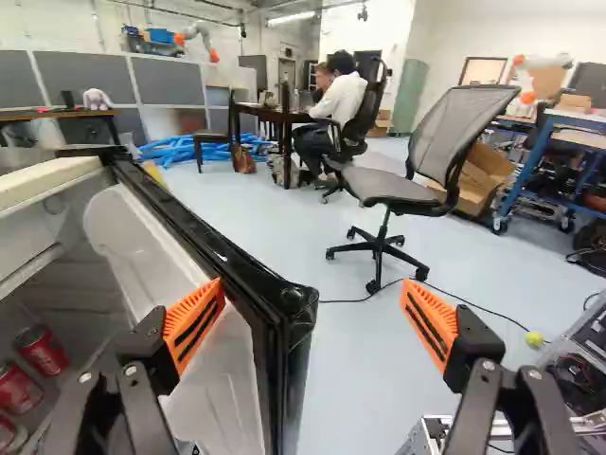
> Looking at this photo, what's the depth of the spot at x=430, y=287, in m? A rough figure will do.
1.37 m.
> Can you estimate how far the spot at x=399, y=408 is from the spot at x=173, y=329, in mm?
985 mm.
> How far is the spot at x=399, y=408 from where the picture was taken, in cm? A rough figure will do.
82 cm.
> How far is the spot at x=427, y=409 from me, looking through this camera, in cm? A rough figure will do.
82 cm.
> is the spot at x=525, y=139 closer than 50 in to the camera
No.
